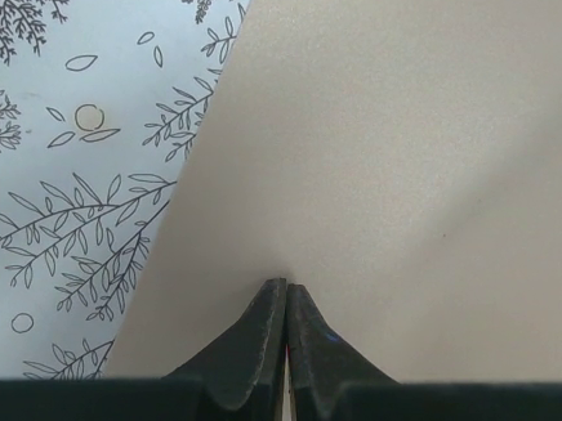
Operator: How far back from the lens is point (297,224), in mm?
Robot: 146 mm.
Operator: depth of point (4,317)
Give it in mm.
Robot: 142 mm.
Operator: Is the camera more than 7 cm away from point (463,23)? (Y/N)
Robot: Y.
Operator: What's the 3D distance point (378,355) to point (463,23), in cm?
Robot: 10.1 cm.
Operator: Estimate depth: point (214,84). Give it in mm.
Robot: 137 mm.
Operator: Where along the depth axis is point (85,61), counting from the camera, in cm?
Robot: 13.2 cm.
